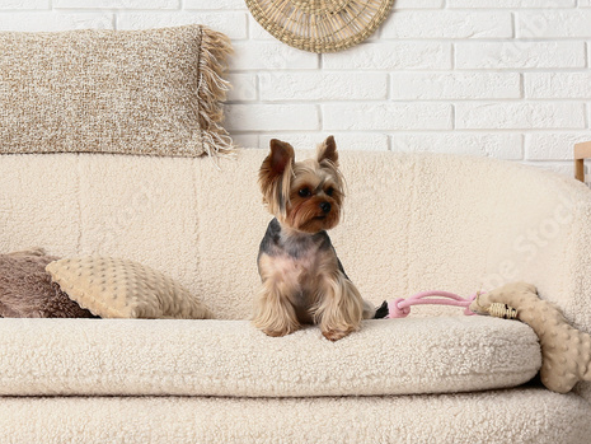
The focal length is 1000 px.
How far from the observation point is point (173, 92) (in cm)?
247

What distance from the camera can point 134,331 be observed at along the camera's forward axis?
1740mm

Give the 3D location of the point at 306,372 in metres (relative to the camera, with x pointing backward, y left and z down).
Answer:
(-1.73, -0.02, 0.26)

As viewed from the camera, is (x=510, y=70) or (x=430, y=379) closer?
(x=430, y=379)

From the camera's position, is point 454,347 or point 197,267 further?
point 197,267

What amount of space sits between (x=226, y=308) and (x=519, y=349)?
78 centimetres

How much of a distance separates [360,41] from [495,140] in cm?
44

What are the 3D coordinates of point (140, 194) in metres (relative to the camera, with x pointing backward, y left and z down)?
(-2.40, 0.38, -0.07)

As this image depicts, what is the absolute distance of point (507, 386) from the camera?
6.01 ft

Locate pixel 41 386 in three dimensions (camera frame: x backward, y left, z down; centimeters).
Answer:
(-171, 45, 29)

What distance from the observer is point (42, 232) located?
2354mm

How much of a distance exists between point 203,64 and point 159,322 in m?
0.95

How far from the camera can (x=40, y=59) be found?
2.43 metres

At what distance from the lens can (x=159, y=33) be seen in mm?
2515

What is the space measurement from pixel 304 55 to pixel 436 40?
0.35 metres

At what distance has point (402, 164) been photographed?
244 cm

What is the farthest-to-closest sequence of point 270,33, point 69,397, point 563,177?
point 270,33 > point 563,177 > point 69,397

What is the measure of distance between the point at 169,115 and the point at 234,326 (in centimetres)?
84

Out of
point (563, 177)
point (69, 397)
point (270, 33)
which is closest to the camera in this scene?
point (69, 397)

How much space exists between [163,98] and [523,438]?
3.97 ft

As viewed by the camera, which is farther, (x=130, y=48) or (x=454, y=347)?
(x=130, y=48)

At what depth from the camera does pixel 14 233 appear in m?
2.33

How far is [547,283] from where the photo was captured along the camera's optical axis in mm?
2023
